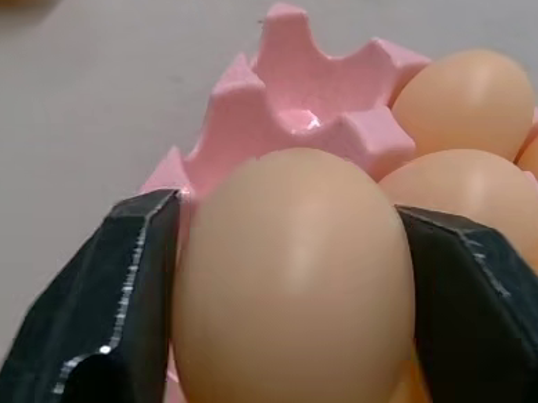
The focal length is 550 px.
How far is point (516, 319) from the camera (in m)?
0.06
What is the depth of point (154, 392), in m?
0.07
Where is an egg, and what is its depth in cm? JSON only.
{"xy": [293, 301], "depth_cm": 7.3}
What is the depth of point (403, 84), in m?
0.17
